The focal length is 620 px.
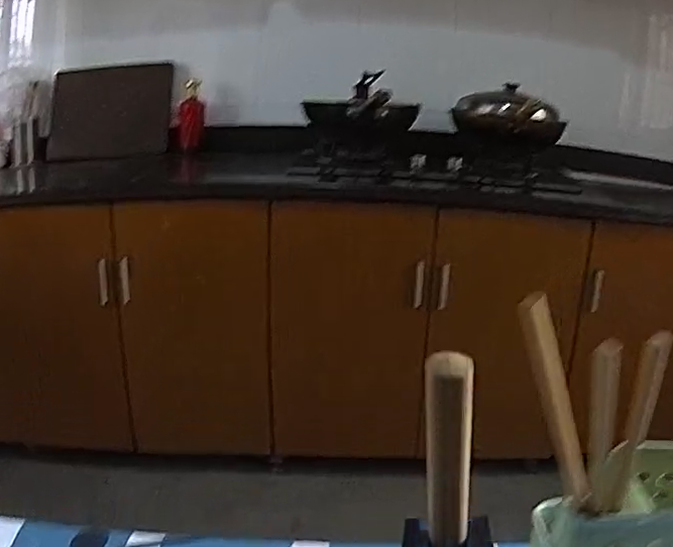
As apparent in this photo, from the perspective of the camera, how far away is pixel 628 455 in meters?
0.24

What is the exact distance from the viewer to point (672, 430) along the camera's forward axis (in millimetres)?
1521

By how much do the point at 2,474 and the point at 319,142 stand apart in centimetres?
127.7

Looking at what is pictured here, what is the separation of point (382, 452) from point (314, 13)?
130.2 centimetres

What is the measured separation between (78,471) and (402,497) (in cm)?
89.7

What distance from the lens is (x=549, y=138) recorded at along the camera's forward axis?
154.1 centimetres

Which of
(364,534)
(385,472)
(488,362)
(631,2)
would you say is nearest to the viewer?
(364,534)

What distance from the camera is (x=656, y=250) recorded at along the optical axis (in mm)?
1380

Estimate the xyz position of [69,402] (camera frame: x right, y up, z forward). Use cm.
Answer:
(-72.5, -30.9, 152.9)

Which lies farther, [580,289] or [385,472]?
[385,472]

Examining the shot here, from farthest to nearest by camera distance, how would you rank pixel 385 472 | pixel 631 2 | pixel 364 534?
1. pixel 631 2
2. pixel 385 472
3. pixel 364 534

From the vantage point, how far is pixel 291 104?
6.130 feet

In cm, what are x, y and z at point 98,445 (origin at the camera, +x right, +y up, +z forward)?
(-66.5, -43.6, 156.5)

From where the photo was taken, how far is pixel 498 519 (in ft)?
4.53

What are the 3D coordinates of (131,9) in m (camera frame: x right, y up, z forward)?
(-0.679, 0.861, 1.802)

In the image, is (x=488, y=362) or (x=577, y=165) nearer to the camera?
(x=488, y=362)

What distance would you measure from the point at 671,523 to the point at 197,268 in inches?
49.82

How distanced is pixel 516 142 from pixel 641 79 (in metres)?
0.66

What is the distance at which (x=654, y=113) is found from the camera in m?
1.82

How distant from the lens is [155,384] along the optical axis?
59.33 inches

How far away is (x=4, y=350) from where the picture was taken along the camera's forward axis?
4.885ft

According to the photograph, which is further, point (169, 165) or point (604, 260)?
point (169, 165)

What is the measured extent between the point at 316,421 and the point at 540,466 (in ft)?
2.10
